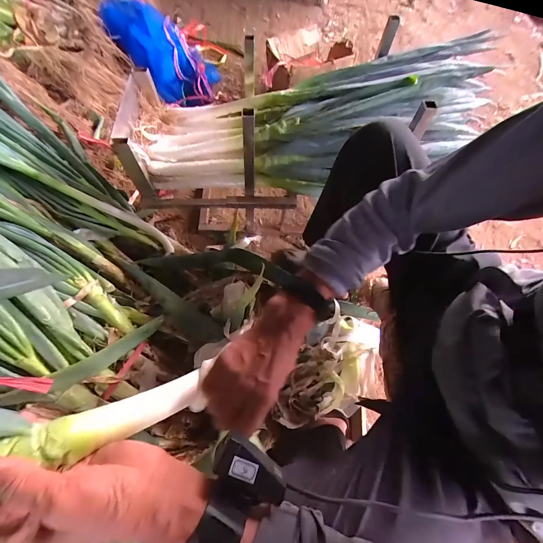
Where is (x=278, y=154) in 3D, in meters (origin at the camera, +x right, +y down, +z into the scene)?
(0.018, -0.297, 0.692)

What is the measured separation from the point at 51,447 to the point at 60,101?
3.524 ft

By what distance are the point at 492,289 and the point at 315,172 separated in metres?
0.44

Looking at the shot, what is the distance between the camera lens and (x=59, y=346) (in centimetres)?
52.9

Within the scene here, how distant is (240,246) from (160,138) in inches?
14.36

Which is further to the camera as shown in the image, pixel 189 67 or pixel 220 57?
pixel 220 57

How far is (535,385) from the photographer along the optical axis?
298 millimetres

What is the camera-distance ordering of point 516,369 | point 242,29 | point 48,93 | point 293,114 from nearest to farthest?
point 516,369, point 293,114, point 48,93, point 242,29

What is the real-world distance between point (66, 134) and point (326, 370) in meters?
1.04

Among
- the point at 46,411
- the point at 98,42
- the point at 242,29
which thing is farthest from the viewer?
the point at 242,29

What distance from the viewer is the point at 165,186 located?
29.04 inches

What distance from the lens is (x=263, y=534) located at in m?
0.23

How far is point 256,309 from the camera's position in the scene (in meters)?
0.75

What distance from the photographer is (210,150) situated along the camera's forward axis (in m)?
0.70

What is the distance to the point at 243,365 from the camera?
0.32 metres

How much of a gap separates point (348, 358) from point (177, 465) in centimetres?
54.5

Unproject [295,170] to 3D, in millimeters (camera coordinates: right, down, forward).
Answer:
(60, -254, 683)

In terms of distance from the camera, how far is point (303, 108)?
2.142 ft

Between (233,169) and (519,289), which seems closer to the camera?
(519,289)

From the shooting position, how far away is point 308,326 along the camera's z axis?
0.34 meters

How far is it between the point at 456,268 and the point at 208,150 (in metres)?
0.61

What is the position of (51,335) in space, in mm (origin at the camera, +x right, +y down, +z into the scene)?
(-422, 123, 525)

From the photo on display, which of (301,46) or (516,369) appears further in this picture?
(301,46)
